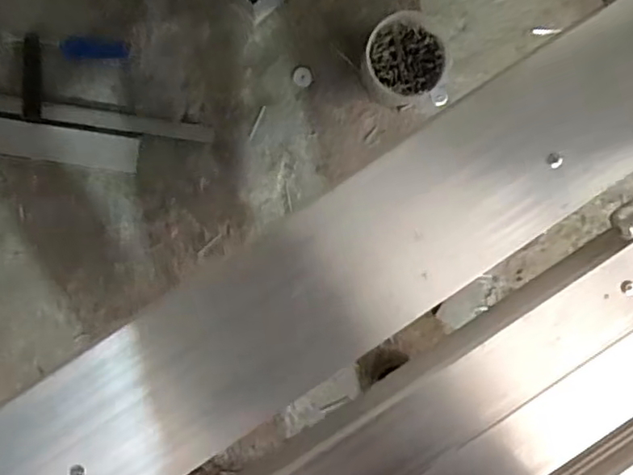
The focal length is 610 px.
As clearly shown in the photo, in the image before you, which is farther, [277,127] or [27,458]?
[277,127]

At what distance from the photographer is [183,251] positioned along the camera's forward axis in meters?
0.93

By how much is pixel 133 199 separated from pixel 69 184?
0.10 m

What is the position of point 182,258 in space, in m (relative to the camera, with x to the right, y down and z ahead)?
(-0.203, 0.031, 0.926)

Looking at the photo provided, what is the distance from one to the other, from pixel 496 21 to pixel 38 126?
0.71 metres

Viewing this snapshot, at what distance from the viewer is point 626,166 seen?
411 millimetres

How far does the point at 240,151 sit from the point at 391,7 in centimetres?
31.3

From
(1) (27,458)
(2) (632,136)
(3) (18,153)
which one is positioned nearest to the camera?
(1) (27,458)

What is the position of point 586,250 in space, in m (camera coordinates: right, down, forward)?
(0.181, 0.009, 0.408)

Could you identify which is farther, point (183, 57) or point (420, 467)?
point (183, 57)

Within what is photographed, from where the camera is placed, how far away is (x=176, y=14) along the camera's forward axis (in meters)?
0.92

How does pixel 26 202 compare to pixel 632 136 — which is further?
pixel 26 202

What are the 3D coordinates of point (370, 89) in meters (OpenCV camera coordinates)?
(0.082, -0.227, 0.935)

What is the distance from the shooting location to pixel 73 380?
37.0cm

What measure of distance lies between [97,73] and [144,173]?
16.2 cm

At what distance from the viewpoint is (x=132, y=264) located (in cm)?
92.5

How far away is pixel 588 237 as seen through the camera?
0.41m

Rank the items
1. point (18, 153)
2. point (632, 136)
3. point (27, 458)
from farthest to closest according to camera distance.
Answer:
point (18, 153) → point (632, 136) → point (27, 458)

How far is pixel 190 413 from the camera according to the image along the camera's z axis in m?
0.39

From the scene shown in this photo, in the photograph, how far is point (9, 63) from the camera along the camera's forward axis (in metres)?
0.90

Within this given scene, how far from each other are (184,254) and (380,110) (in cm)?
36.9

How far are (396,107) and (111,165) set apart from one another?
439 mm

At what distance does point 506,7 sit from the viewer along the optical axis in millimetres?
957
